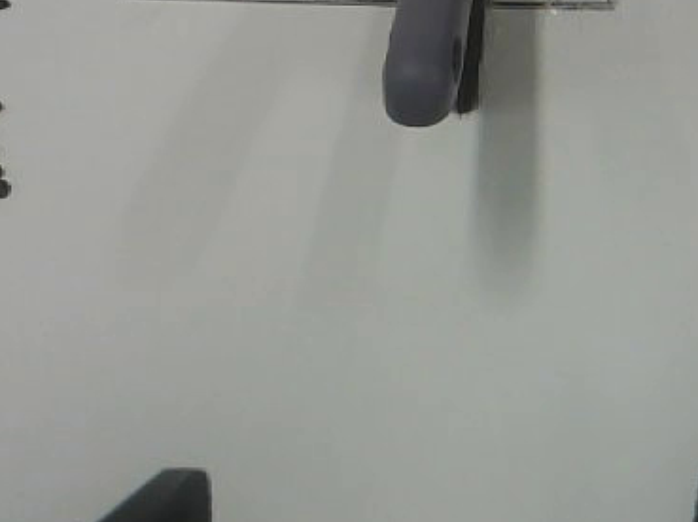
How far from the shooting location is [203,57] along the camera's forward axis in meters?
0.560

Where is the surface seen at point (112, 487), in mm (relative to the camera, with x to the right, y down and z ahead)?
(-93, 90, 385)

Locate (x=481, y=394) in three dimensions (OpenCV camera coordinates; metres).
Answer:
(0.056, 0.057, 0.396)

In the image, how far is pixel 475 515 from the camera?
14.23 inches

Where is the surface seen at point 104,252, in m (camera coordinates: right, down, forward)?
(-0.115, -0.004, 0.468)

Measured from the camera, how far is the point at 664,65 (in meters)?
0.527

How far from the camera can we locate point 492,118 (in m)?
0.509

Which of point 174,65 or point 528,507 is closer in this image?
point 528,507

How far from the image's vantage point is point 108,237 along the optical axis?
0.474 m

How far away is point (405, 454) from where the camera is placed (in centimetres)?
38.1

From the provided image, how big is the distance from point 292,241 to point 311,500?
0.137 metres

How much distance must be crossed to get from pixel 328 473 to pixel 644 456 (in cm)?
12.7

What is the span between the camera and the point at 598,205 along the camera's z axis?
18.15 inches

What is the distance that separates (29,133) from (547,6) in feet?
0.997

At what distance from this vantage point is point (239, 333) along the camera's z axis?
429mm

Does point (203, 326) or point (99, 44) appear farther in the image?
point (99, 44)

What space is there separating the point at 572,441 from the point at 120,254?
0.757 ft

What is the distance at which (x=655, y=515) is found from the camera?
0.354m

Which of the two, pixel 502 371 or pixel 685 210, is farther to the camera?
pixel 685 210

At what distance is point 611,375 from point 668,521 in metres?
0.069

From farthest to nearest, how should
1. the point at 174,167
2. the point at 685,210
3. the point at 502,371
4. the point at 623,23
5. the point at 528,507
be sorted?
the point at 623,23, the point at 174,167, the point at 685,210, the point at 502,371, the point at 528,507

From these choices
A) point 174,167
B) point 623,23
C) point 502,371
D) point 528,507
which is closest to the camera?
point 528,507

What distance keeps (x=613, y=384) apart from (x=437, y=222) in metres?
0.121
